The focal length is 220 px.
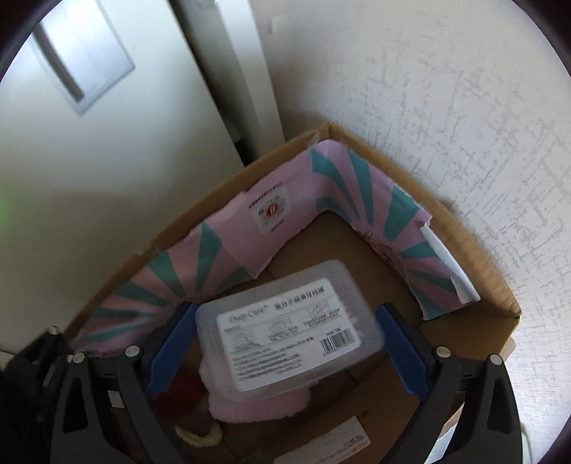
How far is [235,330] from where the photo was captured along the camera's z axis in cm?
8.5

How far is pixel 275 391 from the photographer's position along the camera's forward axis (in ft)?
0.245

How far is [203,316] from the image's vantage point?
9.2cm

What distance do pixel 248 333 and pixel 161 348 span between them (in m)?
0.036

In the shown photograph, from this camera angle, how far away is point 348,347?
0.080 m

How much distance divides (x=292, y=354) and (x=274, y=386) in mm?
16

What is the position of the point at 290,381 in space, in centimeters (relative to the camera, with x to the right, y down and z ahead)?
(0.2, 5.8, 7.6)

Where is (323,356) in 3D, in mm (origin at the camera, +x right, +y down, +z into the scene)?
(16, 48, 79)

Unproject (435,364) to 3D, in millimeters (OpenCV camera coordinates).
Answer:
(54, 45, 55)

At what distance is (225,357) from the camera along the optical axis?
0.080 meters

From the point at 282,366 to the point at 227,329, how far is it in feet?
0.092

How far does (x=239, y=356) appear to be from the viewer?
79 mm

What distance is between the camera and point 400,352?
73 mm

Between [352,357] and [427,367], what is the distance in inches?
1.30

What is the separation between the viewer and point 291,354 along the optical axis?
0.079 m

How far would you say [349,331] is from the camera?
8.3 cm

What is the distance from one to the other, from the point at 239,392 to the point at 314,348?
37 mm
